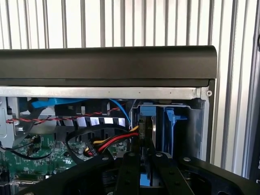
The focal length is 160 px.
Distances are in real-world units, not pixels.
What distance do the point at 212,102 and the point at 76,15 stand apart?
30.7cm

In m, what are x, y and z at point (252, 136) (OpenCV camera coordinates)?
(0.238, 0.076, 0.310)

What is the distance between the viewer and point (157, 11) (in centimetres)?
30.7

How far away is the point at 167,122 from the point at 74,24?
0.890 feet

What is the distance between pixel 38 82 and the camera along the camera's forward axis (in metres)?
0.159

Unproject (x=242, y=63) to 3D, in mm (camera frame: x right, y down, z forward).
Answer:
(213, -65, 302)

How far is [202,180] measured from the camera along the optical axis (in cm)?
9.1

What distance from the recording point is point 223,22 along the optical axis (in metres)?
0.298

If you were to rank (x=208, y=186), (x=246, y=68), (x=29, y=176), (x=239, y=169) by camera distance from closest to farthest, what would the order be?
1. (x=208, y=186)
2. (x=246, y=68)
3. (x=239, y=169)
4. (x=29, y=176)

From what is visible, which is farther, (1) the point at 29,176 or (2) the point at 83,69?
(1) the point at 29,176

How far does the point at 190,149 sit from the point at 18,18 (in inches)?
16.07

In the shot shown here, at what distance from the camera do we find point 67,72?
153 millimetres

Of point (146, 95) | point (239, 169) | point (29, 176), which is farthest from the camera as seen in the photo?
point (29, 176)

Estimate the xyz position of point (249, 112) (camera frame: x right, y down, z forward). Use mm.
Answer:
(234, 28, 311)

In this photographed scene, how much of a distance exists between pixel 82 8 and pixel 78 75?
0.767 ft

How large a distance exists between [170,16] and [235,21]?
12.0 centimetres

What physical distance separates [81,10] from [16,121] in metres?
0.250

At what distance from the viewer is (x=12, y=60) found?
0.522ft

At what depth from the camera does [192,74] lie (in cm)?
14.1

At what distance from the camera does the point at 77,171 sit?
0.285 feet

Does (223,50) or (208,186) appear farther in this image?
(223,50)

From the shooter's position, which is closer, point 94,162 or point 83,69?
point 94,162

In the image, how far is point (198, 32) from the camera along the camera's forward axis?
304 mm
